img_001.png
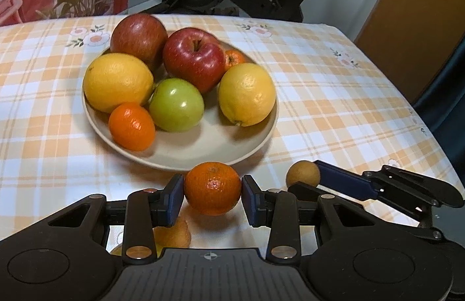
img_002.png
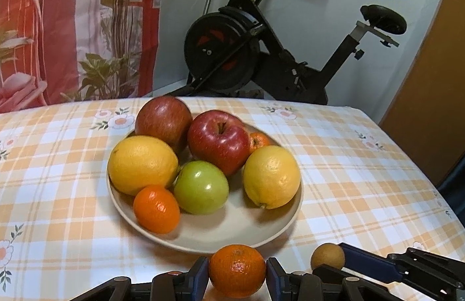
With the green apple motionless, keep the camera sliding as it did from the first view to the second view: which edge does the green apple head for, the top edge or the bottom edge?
the bottom edge
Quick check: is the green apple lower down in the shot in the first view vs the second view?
no
